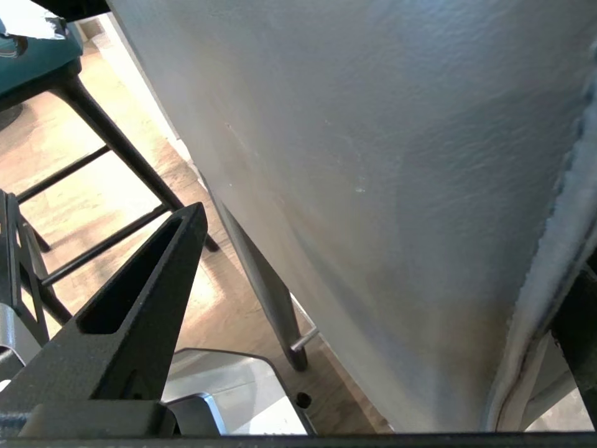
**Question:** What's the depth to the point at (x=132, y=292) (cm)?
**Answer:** 9.2

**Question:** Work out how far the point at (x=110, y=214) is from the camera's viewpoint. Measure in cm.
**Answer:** 123.9

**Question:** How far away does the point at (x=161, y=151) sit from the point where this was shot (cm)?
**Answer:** 139.2

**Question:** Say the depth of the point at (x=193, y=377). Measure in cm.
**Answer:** 59.5

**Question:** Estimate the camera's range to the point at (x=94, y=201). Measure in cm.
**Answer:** 129.6

